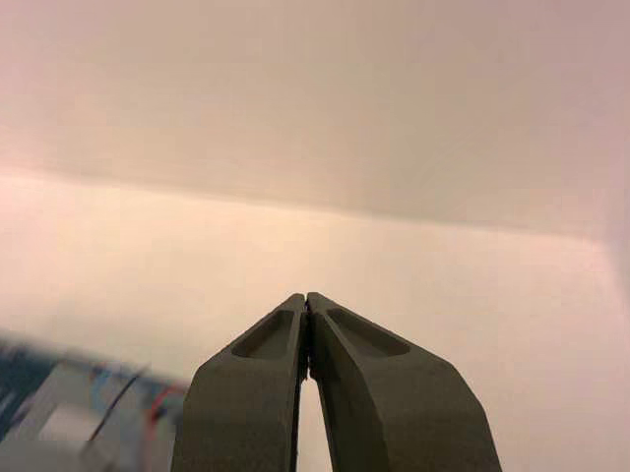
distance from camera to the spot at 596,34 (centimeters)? I'd estimate 46.5 cm.
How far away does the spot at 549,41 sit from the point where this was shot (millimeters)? It's 475 mm away.
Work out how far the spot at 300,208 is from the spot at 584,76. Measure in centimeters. I get 39.9 cm.
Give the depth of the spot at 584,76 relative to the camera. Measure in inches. Close to 19.5 in.
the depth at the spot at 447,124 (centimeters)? The spot at 447,124 sits about 55.2 cm away.
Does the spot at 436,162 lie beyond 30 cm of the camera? Yes.
